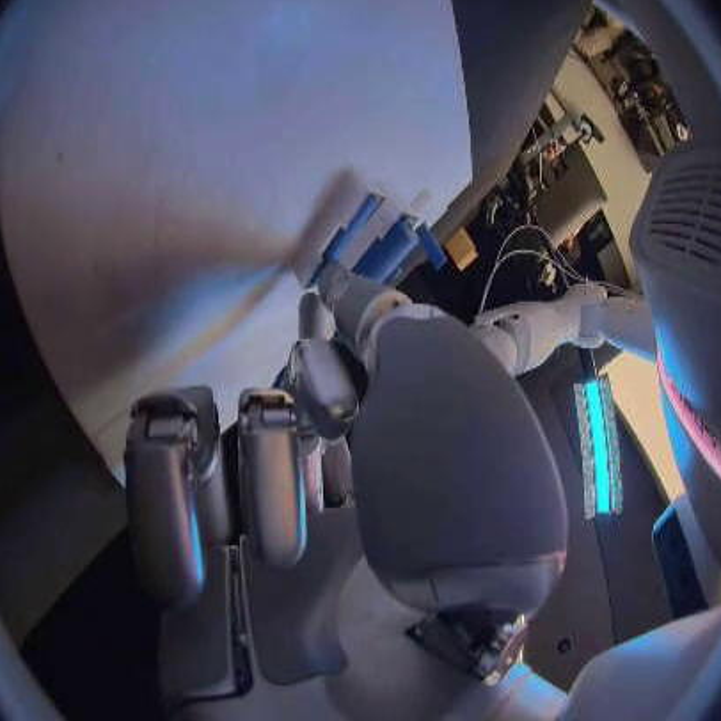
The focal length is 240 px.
Give me the range from the camera to the board @ <173, 173>.
Around 3.9 cm.
How far is the point at <270, 345> from where the picture was taken?
Around 19.6 cm.
Which of the point at <279, 249> and the point at <517, 311> is at the front, depth-wise?
The point at <279, 249>.
The point at <292, 176> and the point at <530, 146>: which of them is farther from the lens?
The point at <530, 146>.
